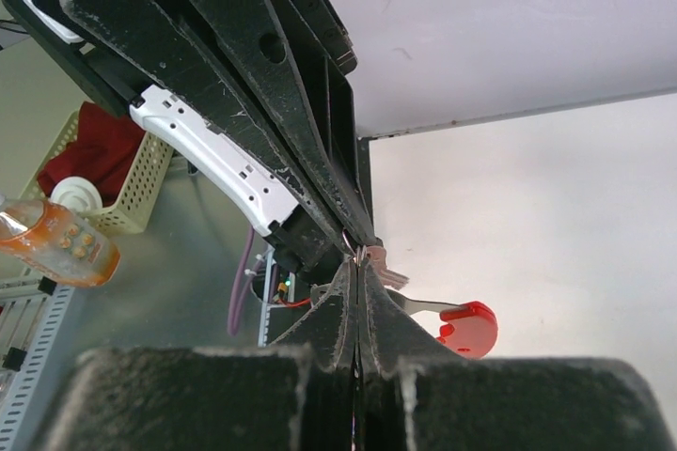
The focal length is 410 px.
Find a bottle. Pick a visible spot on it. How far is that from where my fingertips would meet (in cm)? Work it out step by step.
Where the fingertips would meet: at (357, 271), depth ≈ 14.9 cm
Bottle: at (40, 234), depth ≈ 54.0 cm
Forward = object depth − fingertip depth = 54.0 − 14.9 = 39.1 cm
Right of the fingertips ≈ -43.0 cm
Down from the fingertips ≈ -0.5 cm
Distance = √(forward² + right² + down²) = √(39.1² + (-43.0)² + (-0.5)²) = 58.1 cm
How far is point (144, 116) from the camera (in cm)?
40.3
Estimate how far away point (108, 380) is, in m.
0.031
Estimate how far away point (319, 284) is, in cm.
55.7
